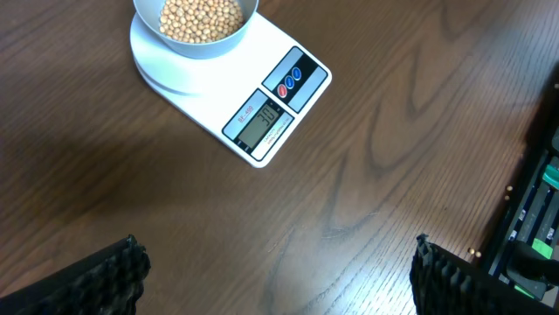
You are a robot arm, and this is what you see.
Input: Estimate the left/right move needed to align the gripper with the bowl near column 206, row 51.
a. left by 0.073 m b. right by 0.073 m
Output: a.
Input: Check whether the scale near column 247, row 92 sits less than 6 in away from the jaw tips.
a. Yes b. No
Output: b.
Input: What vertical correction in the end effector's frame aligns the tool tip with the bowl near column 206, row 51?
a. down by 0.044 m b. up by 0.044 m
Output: b.
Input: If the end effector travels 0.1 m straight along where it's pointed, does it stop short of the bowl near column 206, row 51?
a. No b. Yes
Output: b.
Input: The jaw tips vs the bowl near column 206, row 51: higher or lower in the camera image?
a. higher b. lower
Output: b.
